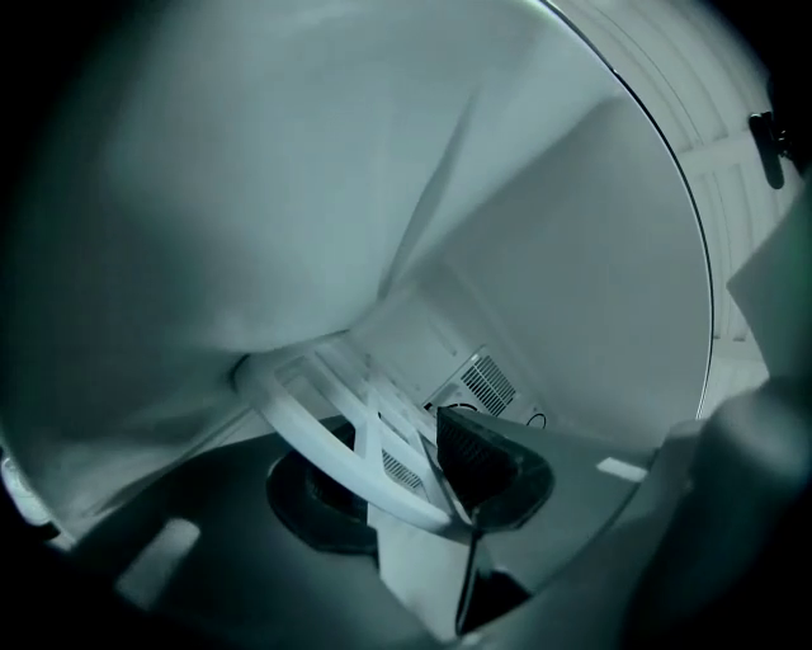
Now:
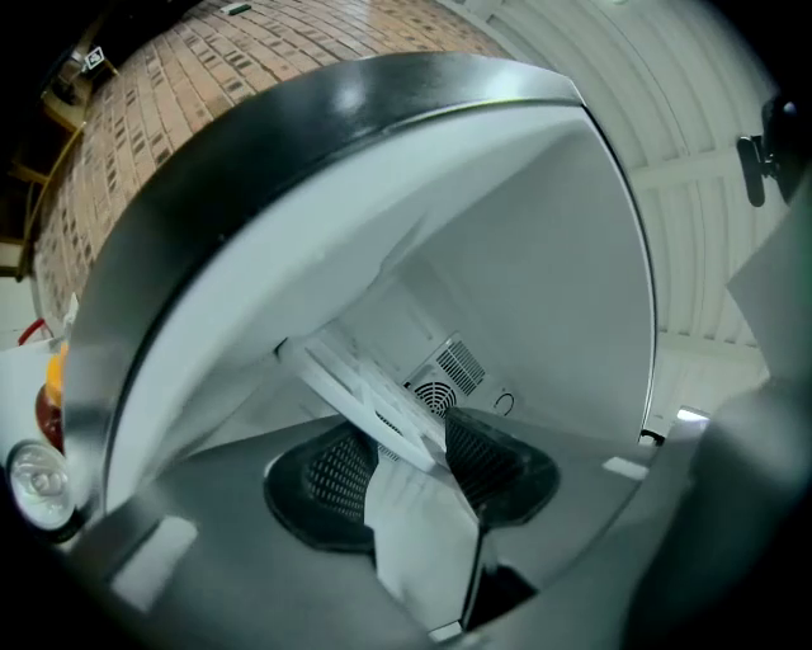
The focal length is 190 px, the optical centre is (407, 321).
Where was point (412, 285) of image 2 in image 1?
[433, 294]
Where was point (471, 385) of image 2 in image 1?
[500, 405]
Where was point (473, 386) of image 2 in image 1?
[503, 407]
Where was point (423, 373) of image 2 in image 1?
[446, 394]
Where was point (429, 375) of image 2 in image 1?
[453, 395]
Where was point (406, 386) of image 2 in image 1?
[427, 407]
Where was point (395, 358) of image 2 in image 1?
[414, 377]
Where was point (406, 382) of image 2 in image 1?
[427, 403]
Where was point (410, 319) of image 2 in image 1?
[431, 332]
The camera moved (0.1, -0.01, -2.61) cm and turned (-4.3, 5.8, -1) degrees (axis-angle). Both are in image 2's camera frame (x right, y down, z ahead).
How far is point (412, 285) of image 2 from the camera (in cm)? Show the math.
Same point in image 1: (433, 294)
Lens distortion: small
Without the rotation = (433, 294) rotated by (4.3, -5.8, 1) degrees = (414, 280)
Shift in y = 280 − 285 = -5 px, too small to triangulate
Estimated depth ≈ 24.2 cm
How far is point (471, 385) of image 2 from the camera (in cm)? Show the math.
Same point in image 1: (500, 405)
Lens distortion: too large to triangulate
Estimated depth ≈ 28.0 cm
